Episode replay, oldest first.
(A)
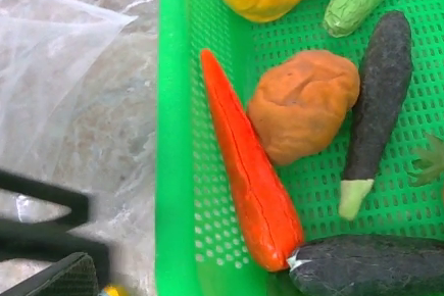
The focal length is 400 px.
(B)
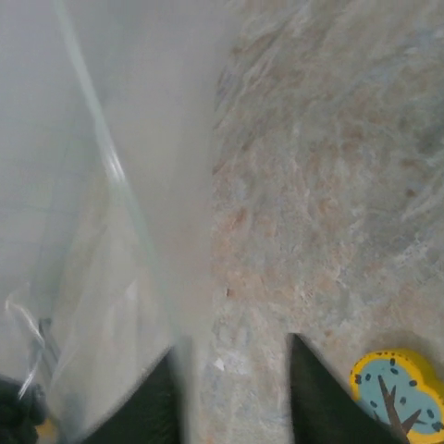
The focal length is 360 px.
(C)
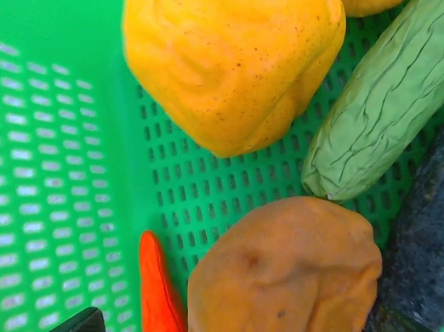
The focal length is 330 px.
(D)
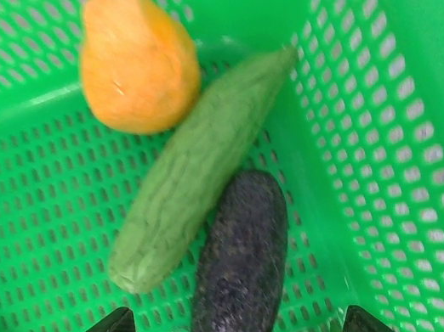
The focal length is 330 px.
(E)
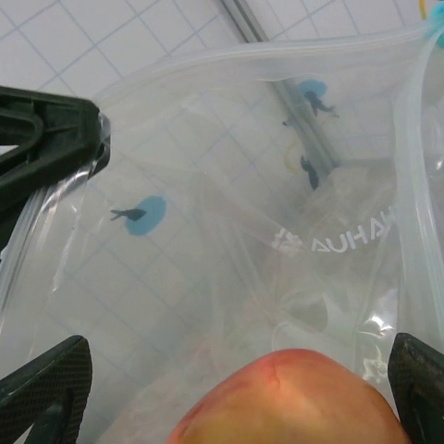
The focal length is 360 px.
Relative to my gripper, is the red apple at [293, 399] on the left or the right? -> right
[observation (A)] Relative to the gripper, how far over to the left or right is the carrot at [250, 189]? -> left 0.022 m
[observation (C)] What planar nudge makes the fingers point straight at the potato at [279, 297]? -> right 0.012 m and up 0.004 m
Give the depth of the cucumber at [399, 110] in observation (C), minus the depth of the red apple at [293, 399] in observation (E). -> 0.029 m
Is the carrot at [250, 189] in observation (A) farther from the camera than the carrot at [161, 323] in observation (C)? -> yes
